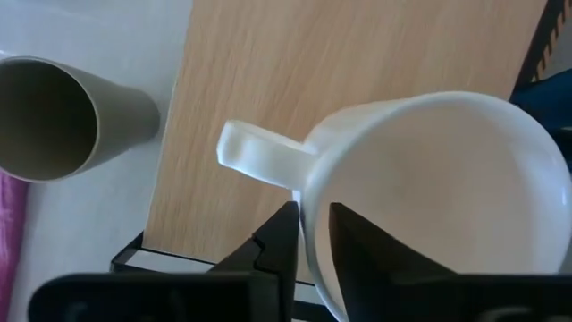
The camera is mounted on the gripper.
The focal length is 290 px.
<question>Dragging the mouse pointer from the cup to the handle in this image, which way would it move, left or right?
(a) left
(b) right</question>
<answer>b</answer>
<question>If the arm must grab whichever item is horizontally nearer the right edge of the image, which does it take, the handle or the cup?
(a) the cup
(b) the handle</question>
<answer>b</answer>
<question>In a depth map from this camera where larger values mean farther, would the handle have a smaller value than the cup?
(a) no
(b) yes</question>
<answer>b</answer>
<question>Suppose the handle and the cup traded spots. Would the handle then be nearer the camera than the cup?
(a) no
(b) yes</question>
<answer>a</answer>
